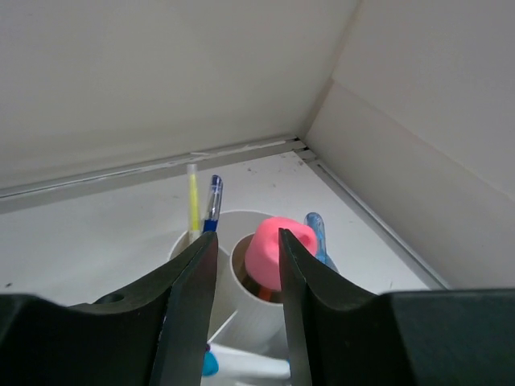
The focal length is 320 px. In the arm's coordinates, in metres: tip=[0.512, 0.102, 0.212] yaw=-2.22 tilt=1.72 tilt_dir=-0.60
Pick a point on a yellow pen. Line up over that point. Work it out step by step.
Yellow pen: pixel (194, 207)
Going straight down, the gripper lands at: (198, 377)
Error right in the image ≈ -0.030 m
Error up in the image ≈ 0.085 m
Image right, in the arm's axes = (cos(yaw), sin(yaw)) = (cos(-2.22), sin(-2.22)) = (-0.605, -0.797)
Image up, in the arm's axes = (-sin(yaw), cos(yaw)) = (0.797, -0.605)
Move = error right · image right + error up · image up = -0.030 · (-0.605, -0.797) + 0.085 · (0.797, -0.605) = (0.086, -0.028) m
New position = tip + move = (0.512, 0.102) + (0.086, -0.028) = (0.598, 0.074) m
Distance to move = √(0.086² + (-0.028)²) = 0.090 m
Lined up before moving (within 0.02 m)? 0.090 ≥ 0.02, so no
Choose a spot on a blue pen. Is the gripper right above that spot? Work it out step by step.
Blue pen: pixel (217, 185)
Going straight down, the gripper lands at: (198, 377)
Error right in the image ≈ -0.016 m, ignoring height (the point only appears right of the landing spot because of the viewpoint)
Error up in the image ≈ 0.100 m
Image right, in the arm's axes = (cos(yaw), sin(yaw)) = (cos(-2.22), sin(-2.22)) = (-0.605, -0.797)
Image up, in the arm's axes = (-sin(yaw), cos(yaw)) = (0.797, -0.605)
Move = error right · image right + error up · image up = -0.016 · (-0.605, -0.797) + 0.100 · (0.797, -0.605) = (0.089, -0.048) m
New position = tip + move = (0.512, 0.102) + (0.089, -0.048) = (0.601, 0.054) m
Distance to move = √(0.089² + (-0.048)²) = 0.101 m
Lined up (within 0.02 m)? 0.101 ≥ 0.02, so no
